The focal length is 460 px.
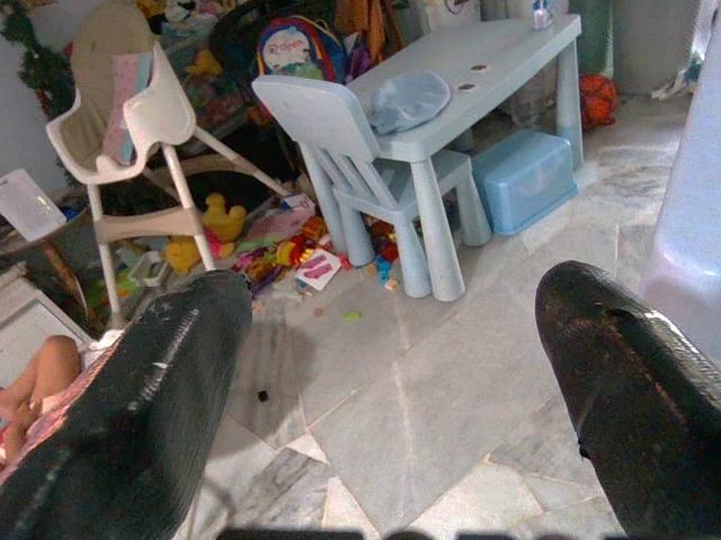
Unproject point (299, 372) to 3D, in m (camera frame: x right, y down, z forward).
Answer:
(-0.165, 0.269, 1.161)

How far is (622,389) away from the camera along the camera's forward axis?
6.8cm

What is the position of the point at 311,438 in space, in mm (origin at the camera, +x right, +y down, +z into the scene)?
(-117, 381, 1013)

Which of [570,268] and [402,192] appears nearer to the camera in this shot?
[570,268]

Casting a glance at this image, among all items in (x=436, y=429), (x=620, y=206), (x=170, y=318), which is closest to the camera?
(x=170, y=318)

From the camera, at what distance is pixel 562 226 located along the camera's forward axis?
1.231 m

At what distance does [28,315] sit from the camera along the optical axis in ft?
4.533

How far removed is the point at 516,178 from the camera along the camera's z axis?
116.9 cm

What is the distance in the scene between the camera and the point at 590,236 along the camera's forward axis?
3.850ft

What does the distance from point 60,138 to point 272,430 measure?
98.1 centimetres

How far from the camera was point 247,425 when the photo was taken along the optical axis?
3.578 feet

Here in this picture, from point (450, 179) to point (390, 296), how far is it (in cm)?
35.5

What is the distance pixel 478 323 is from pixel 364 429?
0.362 metres

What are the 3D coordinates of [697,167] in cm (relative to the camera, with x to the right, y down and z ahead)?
(16.3, -4.9, 22.2)

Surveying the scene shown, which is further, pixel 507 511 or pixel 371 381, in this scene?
pixel 371 381

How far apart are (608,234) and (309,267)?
0.839 meters

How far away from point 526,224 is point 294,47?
2.868ft

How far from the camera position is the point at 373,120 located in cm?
101.5

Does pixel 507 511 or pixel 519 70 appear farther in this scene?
pixel 519 70

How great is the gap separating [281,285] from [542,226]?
793 millimetres

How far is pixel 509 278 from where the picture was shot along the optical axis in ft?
3.819

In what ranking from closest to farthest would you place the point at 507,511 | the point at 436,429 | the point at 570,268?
the point at 570,268
the point at 507,511
the point at 436,429

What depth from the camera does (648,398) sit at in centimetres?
6.3
